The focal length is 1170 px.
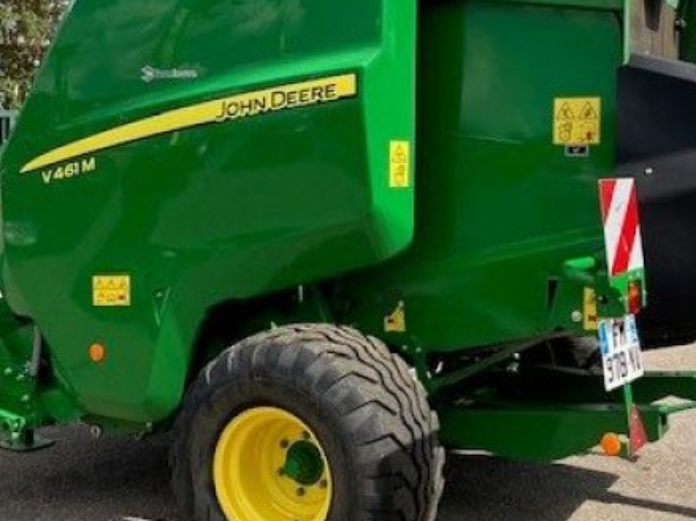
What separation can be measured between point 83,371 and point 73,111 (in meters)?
0.99

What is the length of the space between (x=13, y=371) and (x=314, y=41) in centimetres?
205

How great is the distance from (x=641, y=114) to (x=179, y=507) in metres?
2.05

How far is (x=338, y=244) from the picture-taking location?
3.96 metres

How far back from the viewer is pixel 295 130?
12.7 feet

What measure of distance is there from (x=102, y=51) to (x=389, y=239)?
50.8 inches

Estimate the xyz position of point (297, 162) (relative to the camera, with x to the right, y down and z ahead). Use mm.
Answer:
(-169, -329, 3903)

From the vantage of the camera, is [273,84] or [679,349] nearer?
[273,84]

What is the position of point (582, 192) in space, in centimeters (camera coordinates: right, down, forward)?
(79, -23, 392)

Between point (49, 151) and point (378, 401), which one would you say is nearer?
point (378, 401)

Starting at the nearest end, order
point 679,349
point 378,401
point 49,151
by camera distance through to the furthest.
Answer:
1. point 378,401
2. point 49,151
3. point 679,349

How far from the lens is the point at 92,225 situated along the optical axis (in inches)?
173

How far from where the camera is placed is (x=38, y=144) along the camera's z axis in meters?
4.50

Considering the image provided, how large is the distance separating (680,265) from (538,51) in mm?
870

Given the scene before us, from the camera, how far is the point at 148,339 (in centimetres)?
431

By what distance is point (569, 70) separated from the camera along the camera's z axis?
392 cm

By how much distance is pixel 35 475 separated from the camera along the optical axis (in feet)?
17.7

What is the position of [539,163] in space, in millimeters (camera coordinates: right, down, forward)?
(662, -333, 3995)

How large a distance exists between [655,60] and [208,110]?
1526mm

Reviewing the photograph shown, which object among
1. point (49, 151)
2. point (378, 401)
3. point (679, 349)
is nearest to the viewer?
point (378, 401)

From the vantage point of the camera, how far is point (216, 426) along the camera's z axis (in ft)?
13.1

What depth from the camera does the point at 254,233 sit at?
4049 mm
